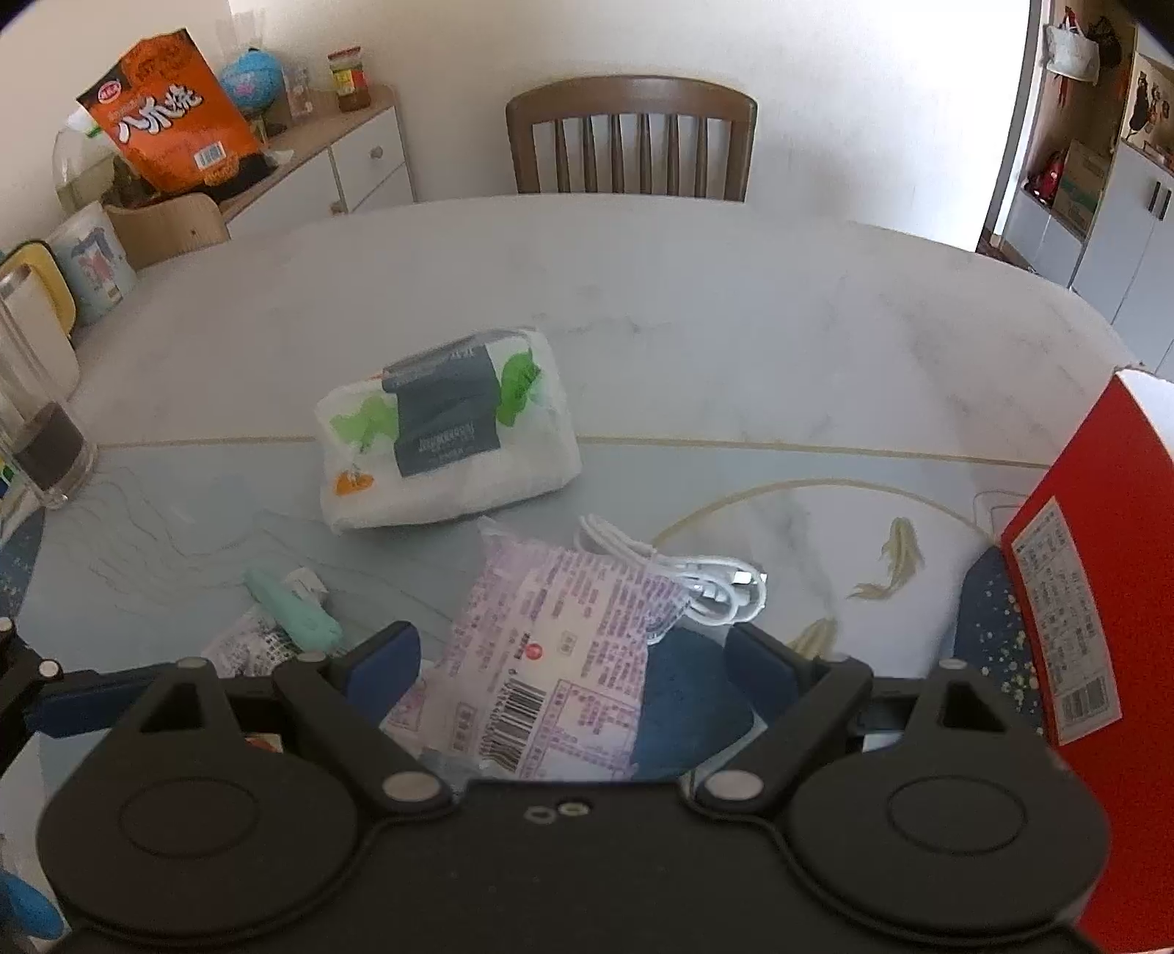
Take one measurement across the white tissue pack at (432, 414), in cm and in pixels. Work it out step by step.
Real span ≈ 7.1 cm
Opposite edges: (416, 354), (461, 514)
Span in pixels = √((461 - 416)² + (514 - 354)²) = 166 px
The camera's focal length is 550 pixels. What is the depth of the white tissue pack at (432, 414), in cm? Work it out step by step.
Depth = focal length × real span / span in pixels = 550 × 7.1 / 166 = 23.5 cm
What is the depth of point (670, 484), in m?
0.234
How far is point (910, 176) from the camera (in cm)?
82.4
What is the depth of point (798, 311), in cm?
31.3
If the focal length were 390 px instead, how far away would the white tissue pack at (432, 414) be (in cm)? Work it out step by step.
Depth = focal length × real span / span in pixels = 390 × 7.1 / 166 = 16.7 cm
